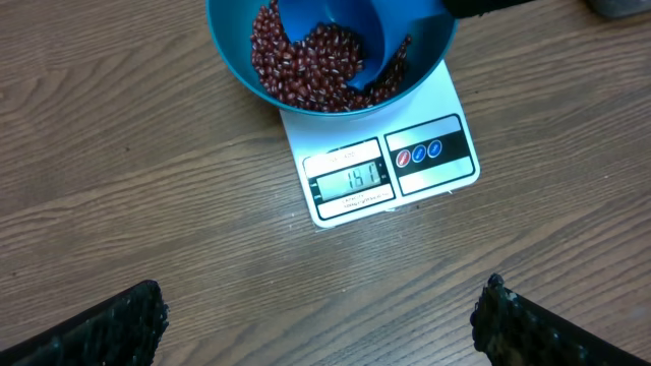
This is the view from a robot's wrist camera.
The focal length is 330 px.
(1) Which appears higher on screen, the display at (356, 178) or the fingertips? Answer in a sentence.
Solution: The display at (356, 178) is higher in the shot.
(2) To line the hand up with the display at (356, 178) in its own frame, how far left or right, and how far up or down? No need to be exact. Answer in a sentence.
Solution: You'd move 26 millimeters right and 48 millimeters down.
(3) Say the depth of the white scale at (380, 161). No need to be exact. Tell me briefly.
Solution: Depth: 283 millimeters.
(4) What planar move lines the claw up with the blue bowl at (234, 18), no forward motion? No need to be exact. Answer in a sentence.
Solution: Correction is 74 millimeters left and 75 millimeters up.
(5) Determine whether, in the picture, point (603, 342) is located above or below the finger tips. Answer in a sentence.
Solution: In the picture, point (603, 342) is below the finger tips.
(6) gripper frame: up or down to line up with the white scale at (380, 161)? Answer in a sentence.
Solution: Shift down.
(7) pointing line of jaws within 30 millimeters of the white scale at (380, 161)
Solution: nope
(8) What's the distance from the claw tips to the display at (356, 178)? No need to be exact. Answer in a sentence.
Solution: The display at (356, 178) is 194 millimeters away.
